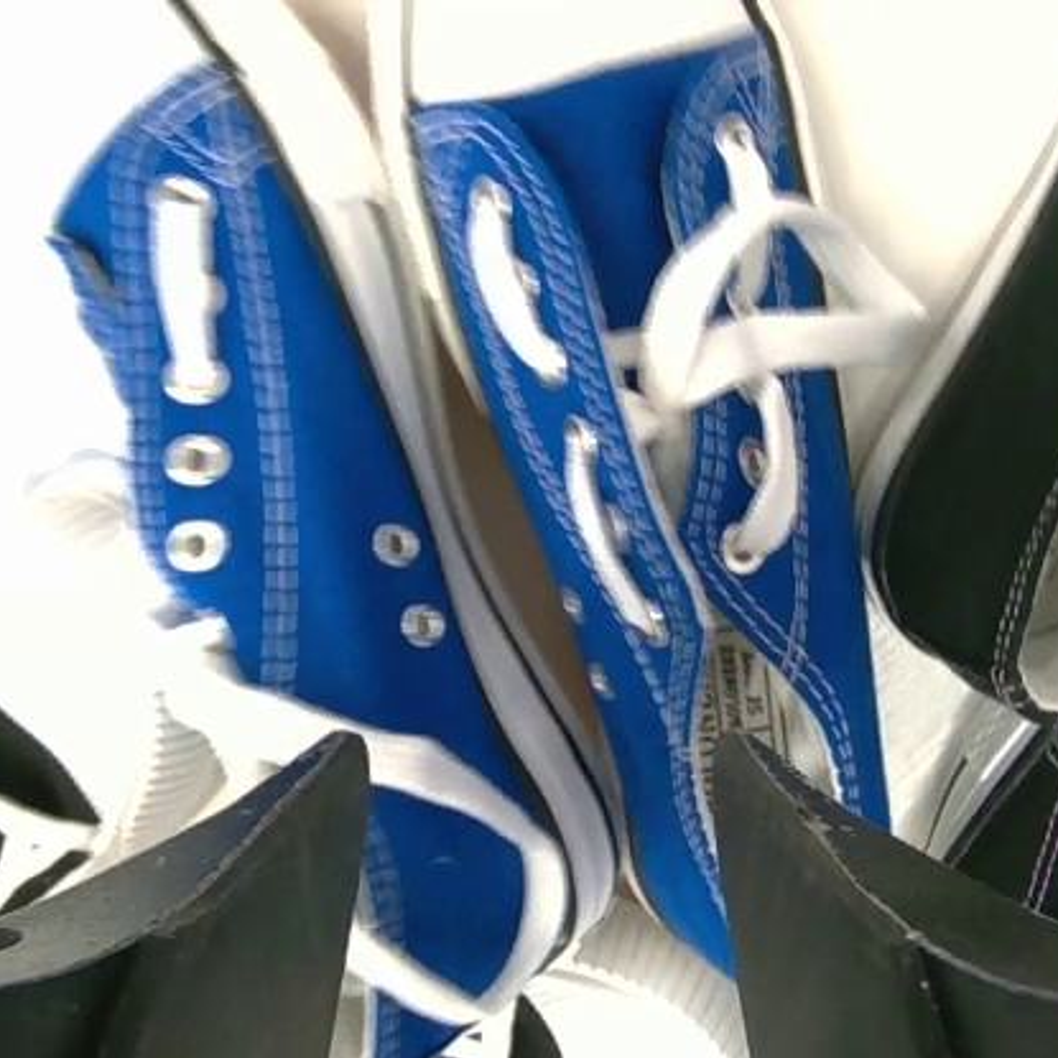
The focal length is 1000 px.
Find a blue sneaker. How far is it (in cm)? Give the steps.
Pixel: (225, 253)
Endpoints: (156, 96), (478, 1021)
Apparent span = √((478 − 156)² + (1021 − 96)²) = 979 px
Physical span ≈ 18.5 cm
Distance from the camera = focal length × physical span ÷ apparent span = 1000 × 18.5 ÷ 979 = 18.9 cm
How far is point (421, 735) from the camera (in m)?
0.188
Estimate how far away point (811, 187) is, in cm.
21.3
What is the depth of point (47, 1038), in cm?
5.5
